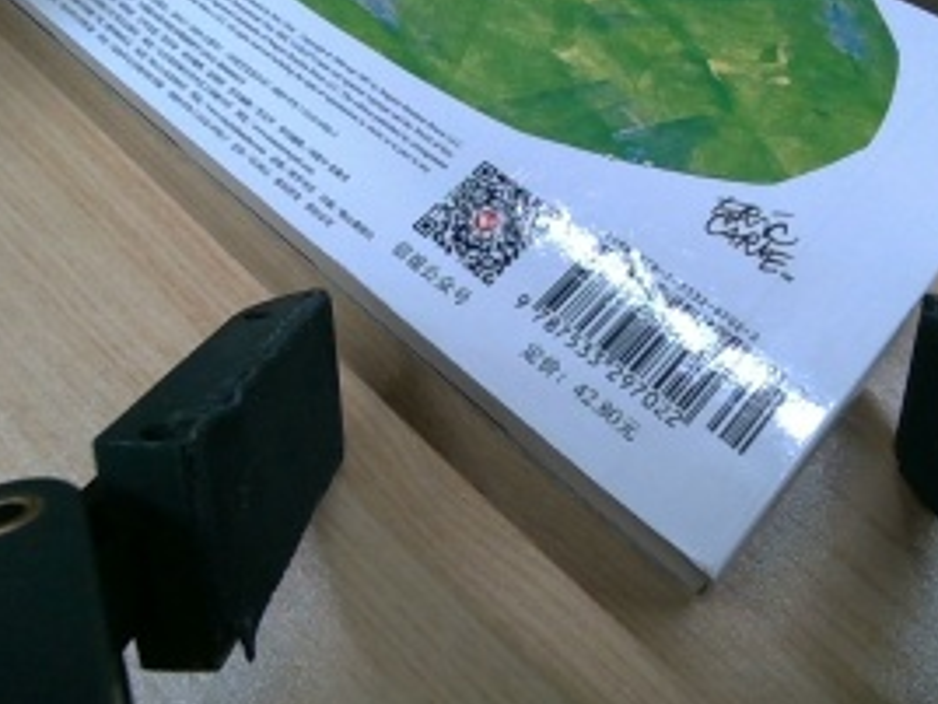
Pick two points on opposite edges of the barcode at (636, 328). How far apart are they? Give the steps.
Physical size ≈ 3.1 cm
Edges: (562, 277), (768, 418)
Apparent size = √((768 − 562)² + (418 − 277)²) = 250 px
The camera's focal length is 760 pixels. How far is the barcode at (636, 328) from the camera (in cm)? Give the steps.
Depth = focal length × physical size / apparent size = 760 × 3.1 / 250 = 9.4 cm
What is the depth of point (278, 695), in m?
0.09
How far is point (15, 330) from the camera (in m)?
0.11
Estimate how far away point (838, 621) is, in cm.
9.2
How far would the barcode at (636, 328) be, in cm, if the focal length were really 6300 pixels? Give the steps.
Depth = focal length × physical size / apparent size = 6300 × 3.1 / 250 = 78.1 cm
